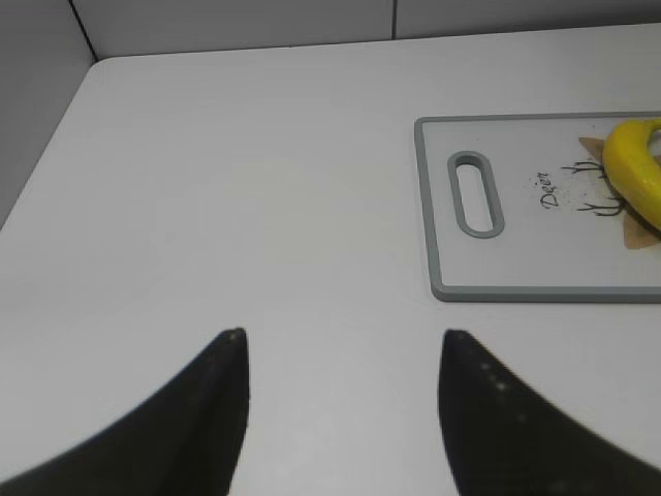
**what depth is the handle at [473, 159] at
Give it in inches. Format: JSON**
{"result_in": 19.6}

**Does a 0.71 inches opening suffice to grasp the handle at [473, 159] across its width? Format: JSON**
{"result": false}

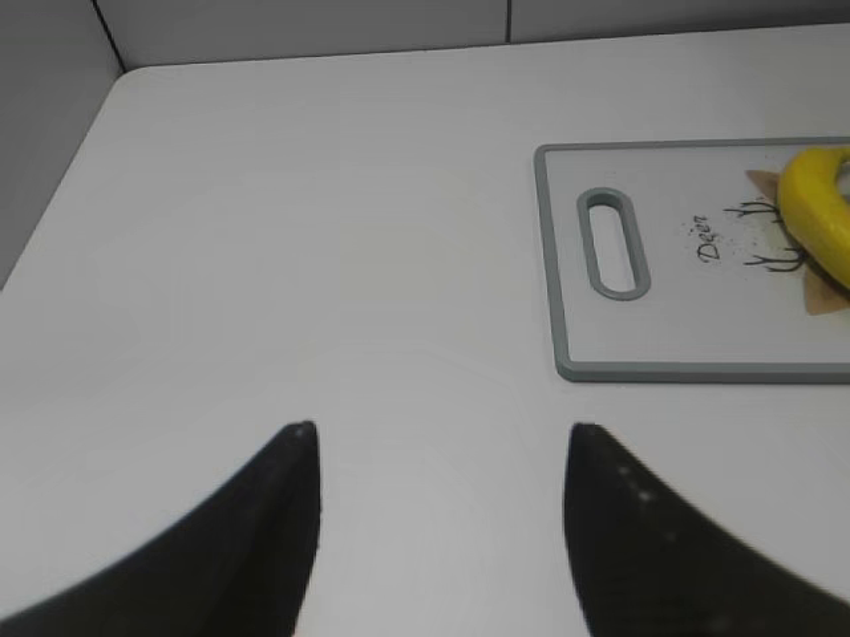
**what depth is the handle at
Give it in inches. Format: JSON**
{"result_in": 19.6}

